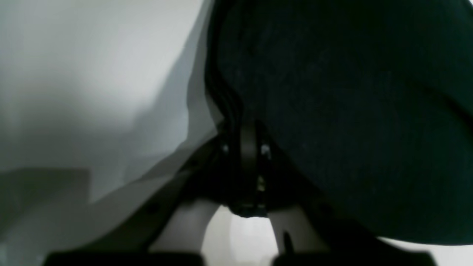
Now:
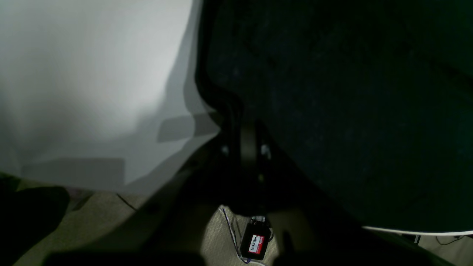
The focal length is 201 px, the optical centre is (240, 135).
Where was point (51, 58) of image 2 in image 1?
out of view
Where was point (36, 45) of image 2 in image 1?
out of view
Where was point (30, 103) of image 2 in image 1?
out of view
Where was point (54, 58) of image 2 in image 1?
out of view
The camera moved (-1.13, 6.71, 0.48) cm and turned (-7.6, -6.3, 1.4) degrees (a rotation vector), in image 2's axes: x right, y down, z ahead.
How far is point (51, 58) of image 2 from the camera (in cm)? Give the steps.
Match in image 1: out of view, so can't triangulate
Depth by eye ≈ 10.7 cm
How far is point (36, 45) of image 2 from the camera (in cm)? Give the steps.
Match in image 1: out of view, so can't triangulate
Depth by eye ≈ 10.5 cm
